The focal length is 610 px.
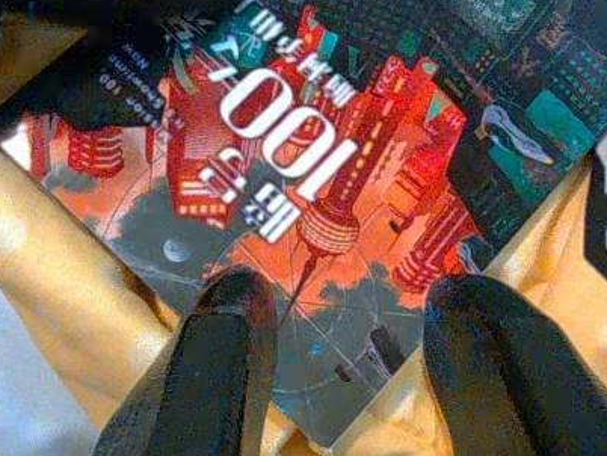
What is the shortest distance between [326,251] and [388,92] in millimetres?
56

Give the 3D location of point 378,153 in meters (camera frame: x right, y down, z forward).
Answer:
(0.024, -0.024, 0.192)

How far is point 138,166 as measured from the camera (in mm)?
192

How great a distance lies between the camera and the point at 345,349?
0.586ft

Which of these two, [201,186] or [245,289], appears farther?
[201,186]

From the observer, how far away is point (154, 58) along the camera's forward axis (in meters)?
0.200

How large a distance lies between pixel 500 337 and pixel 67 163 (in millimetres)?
155

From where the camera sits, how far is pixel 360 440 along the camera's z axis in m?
0.178

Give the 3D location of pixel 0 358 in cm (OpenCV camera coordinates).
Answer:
(-9.4, 4.1, 18.8)

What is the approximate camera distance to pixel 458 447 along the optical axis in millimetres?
92

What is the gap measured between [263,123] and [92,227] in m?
0.062

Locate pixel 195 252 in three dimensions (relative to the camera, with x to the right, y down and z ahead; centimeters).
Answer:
(-3.3, 0.8, 18.6)

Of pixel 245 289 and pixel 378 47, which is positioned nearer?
pixel 245 289

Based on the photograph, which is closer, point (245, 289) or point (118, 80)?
point (245, 289)

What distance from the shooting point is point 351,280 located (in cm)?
18.4

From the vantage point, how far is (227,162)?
7.58 inches

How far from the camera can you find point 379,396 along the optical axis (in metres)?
0.178

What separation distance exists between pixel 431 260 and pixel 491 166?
35 mm

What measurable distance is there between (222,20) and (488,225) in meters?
0.109

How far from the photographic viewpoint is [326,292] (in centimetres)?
18.3

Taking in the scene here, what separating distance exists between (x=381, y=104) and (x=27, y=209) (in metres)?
0.113
